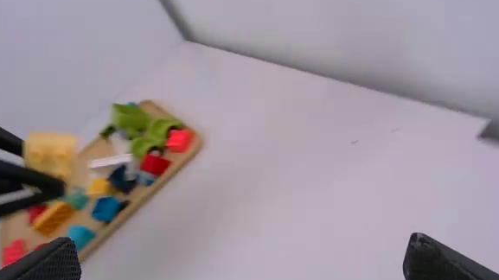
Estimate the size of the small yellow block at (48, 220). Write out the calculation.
Real size ~ 6.7 cm
Opposite edges: (37, 231), (69, 204)
Size in pixels = sqrt((69 - 37)**2 + (231 - 204)**2) = 42 px
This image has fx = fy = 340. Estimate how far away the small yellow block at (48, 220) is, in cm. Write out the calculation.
Distance from the camera = focal length * real size / size in pixels = 340 * 6.7 / 42 = 54.2 cm
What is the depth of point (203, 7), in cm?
71.6
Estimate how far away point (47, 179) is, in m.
0.243
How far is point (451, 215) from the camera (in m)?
0.307
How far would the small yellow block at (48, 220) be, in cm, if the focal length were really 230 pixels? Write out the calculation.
Distance from the camera = focal length * real size / size in pixels = 230 * 6.7 / 42 = 36.7 cm
